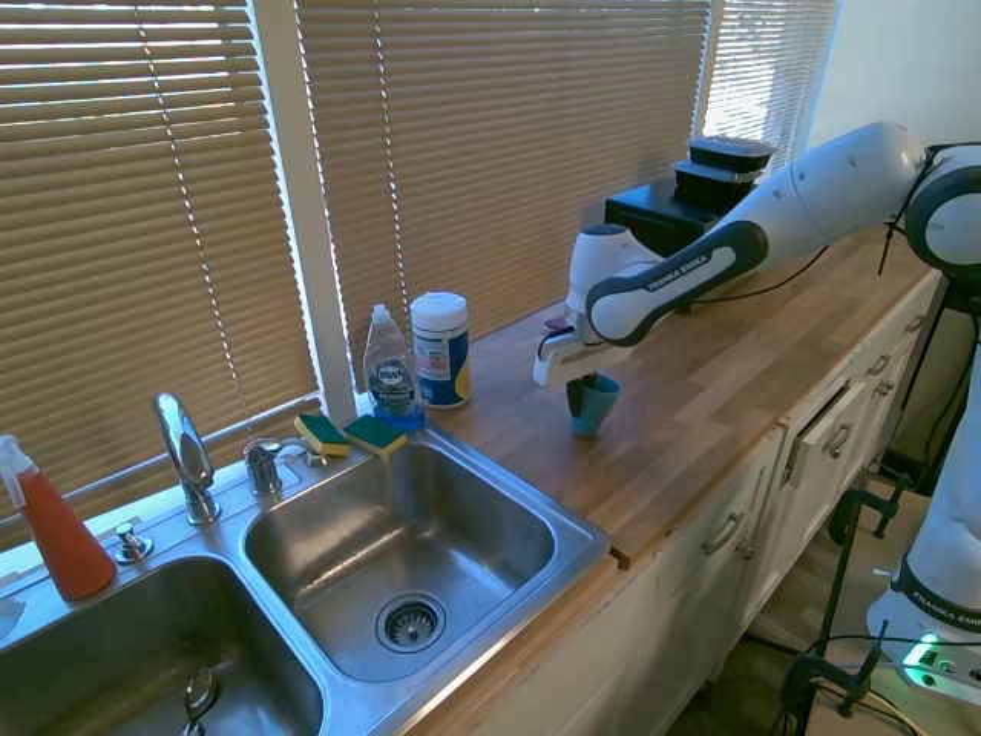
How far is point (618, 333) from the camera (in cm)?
83.0
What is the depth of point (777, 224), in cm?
71.4
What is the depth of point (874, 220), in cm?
68.3
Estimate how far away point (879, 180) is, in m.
0.647
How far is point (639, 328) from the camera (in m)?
0.818
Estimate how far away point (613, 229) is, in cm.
90.6
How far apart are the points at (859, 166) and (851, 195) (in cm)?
3.0
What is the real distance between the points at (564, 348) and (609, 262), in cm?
15.2
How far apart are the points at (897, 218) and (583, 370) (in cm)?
48.5
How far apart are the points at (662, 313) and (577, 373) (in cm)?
24.9
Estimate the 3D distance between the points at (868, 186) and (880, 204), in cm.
2.7
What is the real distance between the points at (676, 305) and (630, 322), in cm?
6.3
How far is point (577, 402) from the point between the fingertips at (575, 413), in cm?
3.9
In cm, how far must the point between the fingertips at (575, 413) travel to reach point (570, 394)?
4.7
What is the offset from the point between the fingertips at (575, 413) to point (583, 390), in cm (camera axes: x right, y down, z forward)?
0.8, -4.3, -3.9
